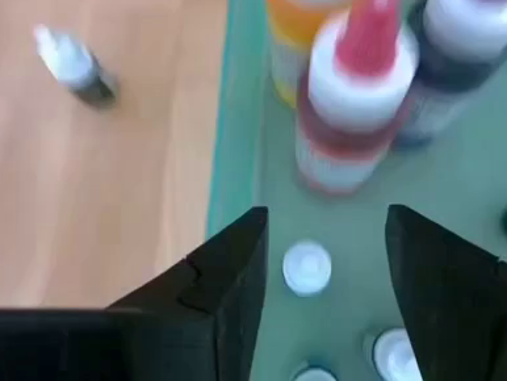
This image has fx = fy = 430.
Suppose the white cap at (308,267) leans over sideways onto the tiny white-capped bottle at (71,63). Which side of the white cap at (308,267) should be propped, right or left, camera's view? left
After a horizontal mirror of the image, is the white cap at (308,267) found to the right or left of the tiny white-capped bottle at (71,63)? left
